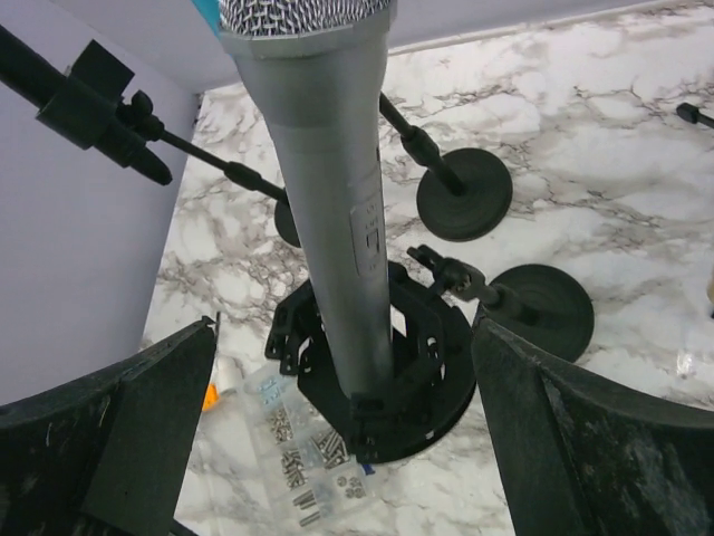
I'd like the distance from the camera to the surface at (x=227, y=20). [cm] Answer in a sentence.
The surface at (x=227, y=20) lies at roughly 11.1 centimeters from the camera.
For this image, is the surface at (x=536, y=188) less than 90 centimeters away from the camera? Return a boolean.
True
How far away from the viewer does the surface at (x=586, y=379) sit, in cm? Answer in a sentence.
Seen from the camera, the surface at (x=586, y=379) lies at a depth of 9.0 centimeters.
